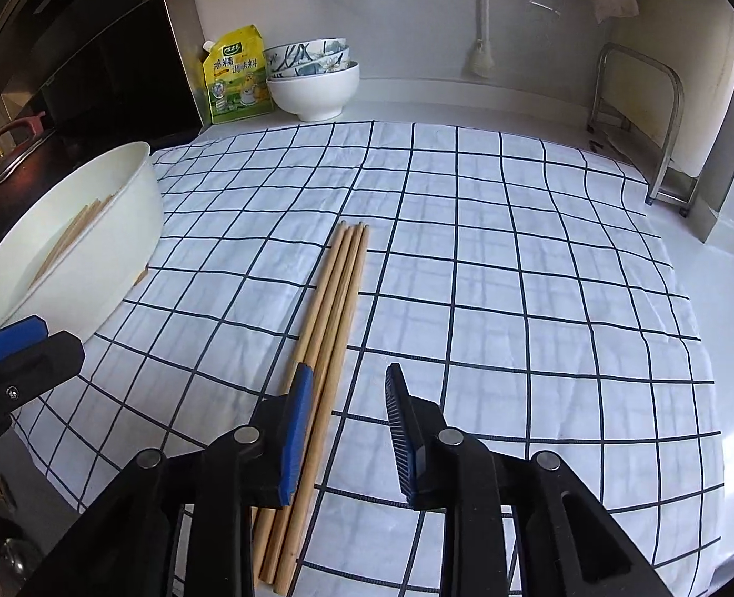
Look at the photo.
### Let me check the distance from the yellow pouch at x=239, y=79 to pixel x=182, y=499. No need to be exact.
60 cm.

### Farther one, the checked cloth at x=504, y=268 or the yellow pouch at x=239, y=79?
The yellow pouch.

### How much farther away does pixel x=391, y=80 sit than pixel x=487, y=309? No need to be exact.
24 cm.

